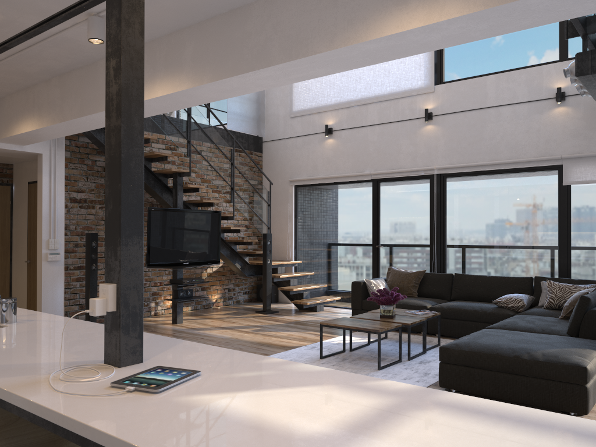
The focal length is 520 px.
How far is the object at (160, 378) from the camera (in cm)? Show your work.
Edges: (110, 385), (200, 372)
True size ≈ 29.2 cm
Size in pixels = sqrt((200 - 110)^2 + (385 - 372)^2) = 91 px
Depth = focal length * true size / size in pixels = 520 * 29.2 / 91 = 166.9 cm
